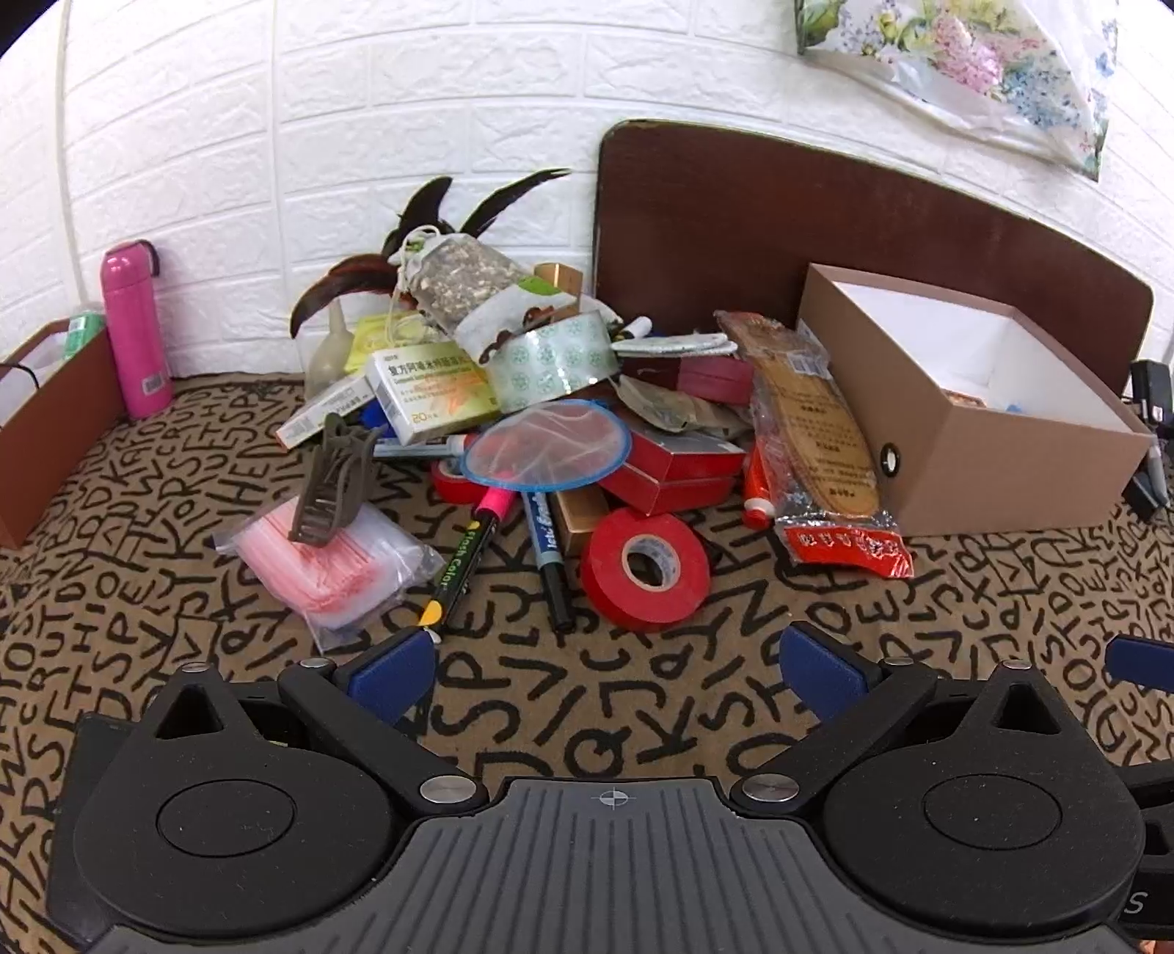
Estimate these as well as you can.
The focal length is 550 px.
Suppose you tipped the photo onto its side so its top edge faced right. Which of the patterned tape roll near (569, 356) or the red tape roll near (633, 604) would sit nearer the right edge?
The patterned tape roll.
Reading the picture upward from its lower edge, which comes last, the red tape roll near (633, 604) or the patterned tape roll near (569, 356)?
The patterned tape roll.
